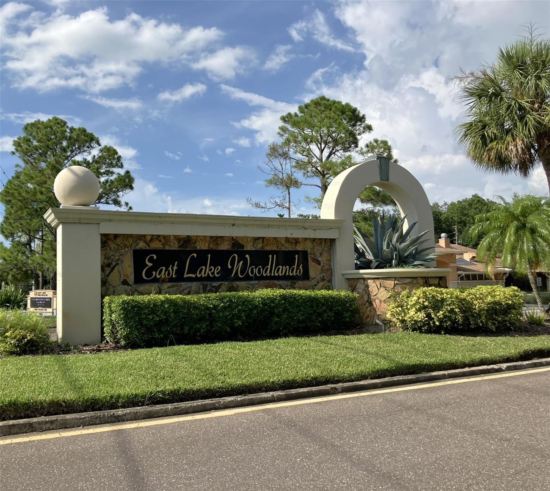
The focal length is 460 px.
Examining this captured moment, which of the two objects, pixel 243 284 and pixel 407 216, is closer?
pixel 243 284

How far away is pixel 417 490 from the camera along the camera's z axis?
11.5 feet

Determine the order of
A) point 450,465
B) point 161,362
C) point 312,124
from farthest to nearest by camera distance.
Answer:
point 312,124 → point 161,362 → point 450,465

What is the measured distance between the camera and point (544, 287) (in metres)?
41.3

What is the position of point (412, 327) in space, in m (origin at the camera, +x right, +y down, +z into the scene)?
(3.06, 1.82, 10.23)

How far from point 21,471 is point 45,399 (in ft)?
4.66

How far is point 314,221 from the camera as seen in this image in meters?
11.7

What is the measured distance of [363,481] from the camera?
3646mm

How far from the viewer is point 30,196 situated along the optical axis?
74.3 ft

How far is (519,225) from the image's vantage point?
1437cm

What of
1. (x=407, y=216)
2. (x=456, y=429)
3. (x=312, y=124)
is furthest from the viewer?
(x=312, y=124)

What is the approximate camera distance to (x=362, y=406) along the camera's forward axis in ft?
18.4

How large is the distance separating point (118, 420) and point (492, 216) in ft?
44.5

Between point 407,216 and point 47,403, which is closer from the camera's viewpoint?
point 47,403

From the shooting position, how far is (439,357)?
7711mm

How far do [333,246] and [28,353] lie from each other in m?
7.40

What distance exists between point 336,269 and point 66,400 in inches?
314

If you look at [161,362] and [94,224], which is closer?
[161,362]

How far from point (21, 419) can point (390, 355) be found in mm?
5443

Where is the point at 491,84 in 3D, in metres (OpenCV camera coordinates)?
(6.19, -4.63, 13.19)

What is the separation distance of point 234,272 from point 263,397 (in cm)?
532

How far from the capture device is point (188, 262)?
34.1ft

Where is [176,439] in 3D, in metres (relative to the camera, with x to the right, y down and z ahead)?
(-0.98, 1.92, 4.56)
